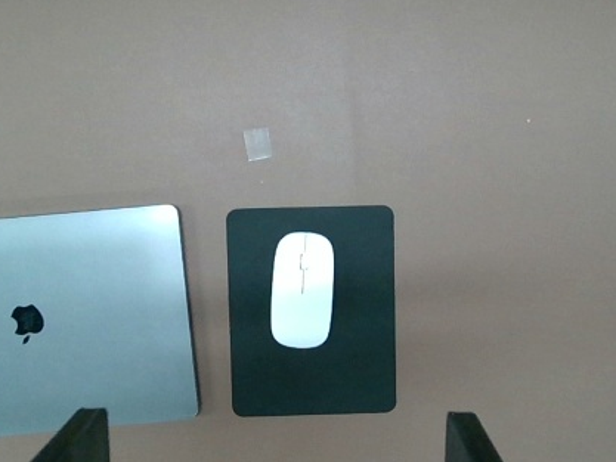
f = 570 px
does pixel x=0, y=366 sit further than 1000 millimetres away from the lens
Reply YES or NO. NO
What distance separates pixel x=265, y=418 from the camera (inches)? 22.7 inches
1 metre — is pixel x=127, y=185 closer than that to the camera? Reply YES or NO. YES
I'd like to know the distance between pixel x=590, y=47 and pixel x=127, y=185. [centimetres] 47.0 centimetres
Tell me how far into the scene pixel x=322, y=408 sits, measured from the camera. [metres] 0.576 metres
